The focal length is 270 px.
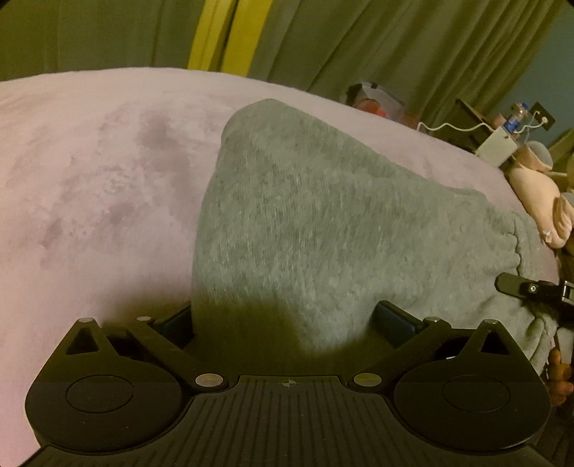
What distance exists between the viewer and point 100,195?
15.0 centimetres

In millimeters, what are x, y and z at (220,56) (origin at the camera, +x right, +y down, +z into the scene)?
(-268, -722, 864)

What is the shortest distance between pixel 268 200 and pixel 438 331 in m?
0.10

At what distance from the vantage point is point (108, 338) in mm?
75

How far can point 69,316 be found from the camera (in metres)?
0.11

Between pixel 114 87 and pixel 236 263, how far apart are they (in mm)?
265

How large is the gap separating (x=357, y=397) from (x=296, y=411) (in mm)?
15

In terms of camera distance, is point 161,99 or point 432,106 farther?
point 432,106

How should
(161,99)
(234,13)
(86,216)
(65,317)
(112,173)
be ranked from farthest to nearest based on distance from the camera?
(234,13), (161,99), (112,173), (86,216), (65,317)

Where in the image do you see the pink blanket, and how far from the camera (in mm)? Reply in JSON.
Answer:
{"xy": [90, 180], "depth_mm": 152}

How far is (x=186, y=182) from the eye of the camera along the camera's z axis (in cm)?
18.3

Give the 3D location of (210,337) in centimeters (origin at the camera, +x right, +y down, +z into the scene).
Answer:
(-3.6, 4.5, 11.6)

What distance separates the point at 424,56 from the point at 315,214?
1412 mm

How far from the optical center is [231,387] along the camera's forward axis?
6.2 cm

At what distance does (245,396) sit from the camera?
5.7 cm

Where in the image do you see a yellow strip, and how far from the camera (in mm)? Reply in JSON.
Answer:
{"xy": [219, 36], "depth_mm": 759}

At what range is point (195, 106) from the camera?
23.3cm

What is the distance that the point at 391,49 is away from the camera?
0.96m

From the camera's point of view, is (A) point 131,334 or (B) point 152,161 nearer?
(A) point 131,334

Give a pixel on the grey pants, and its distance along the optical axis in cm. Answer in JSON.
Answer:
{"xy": [323, 223], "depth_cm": 13.9}
